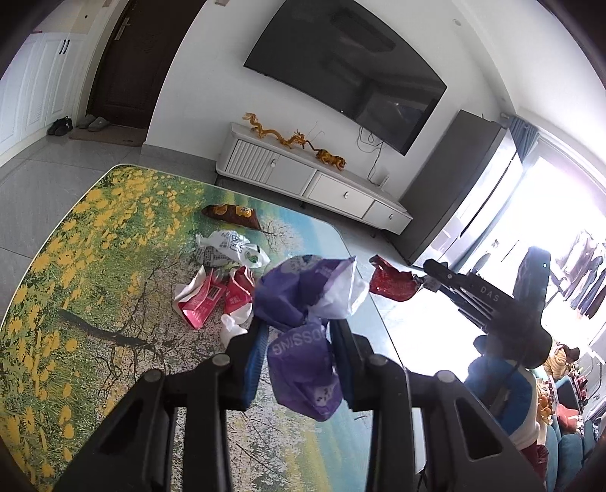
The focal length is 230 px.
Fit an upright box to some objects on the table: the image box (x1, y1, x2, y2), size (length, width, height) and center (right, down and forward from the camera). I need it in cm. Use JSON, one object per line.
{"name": "pink snack package", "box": [178, 270, 227, 330], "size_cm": [6.1, 3.3, 3.2], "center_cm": [-11.7, 6.4, 24.7]}

